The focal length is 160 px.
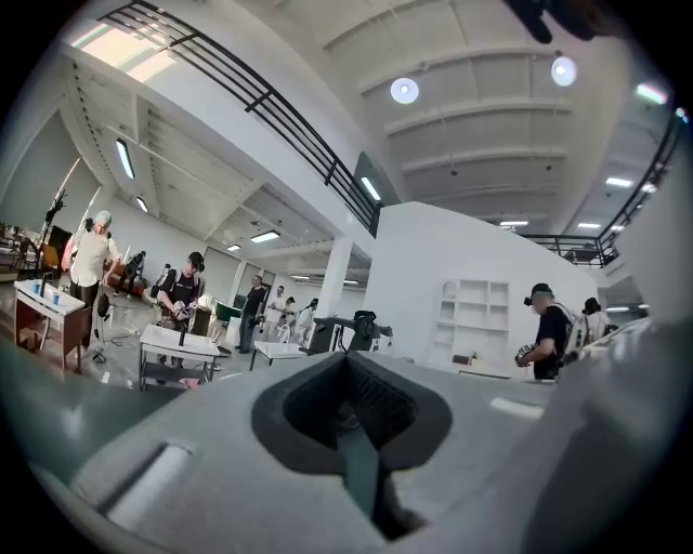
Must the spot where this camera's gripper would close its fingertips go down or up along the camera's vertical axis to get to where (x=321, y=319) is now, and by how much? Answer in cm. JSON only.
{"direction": "down", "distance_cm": 43.3}

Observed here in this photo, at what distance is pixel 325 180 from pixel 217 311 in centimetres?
582.8

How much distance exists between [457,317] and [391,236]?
6.538 feet

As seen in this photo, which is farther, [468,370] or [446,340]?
[446,340]

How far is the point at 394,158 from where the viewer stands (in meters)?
4.592

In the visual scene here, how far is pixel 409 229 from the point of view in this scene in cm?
308.8

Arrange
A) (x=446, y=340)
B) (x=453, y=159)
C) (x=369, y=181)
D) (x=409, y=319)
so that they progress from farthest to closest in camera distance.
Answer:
(x=369, y=181), (x=453, y=159), (x=409, y=319), (x=446, y=340)

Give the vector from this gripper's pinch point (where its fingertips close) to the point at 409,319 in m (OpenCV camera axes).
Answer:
(0.995, 0.667, 2.379)

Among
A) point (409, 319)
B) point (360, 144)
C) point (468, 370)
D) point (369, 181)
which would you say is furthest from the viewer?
point (369, 181)

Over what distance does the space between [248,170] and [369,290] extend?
2764 mm

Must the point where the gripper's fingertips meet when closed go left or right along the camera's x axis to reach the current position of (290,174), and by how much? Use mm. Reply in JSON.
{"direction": "left", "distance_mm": 678}

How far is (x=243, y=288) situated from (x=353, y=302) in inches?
152.32

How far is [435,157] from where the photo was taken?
4.230 meters

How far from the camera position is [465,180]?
4.573 meters

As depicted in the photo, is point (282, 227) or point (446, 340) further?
point (282, 227)

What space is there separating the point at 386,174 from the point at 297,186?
3.279 meters

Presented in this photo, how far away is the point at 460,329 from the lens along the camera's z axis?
6.460 feet

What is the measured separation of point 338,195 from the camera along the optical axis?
9.017 feet

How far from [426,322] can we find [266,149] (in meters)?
3.101

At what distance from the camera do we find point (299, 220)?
2.909 meters

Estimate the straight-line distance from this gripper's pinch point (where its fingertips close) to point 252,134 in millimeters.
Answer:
2148

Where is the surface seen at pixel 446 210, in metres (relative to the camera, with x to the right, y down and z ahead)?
(1.953, -1.276, 2.816)

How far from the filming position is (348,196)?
2990mm

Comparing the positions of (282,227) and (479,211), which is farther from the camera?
(479,211)

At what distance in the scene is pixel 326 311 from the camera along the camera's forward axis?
2.311 meters

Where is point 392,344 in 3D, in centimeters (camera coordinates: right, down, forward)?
(73.2, 113.3, 249.0)

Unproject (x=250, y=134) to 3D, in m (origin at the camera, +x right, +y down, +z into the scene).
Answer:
(-1.002, -1.459, 1.234)
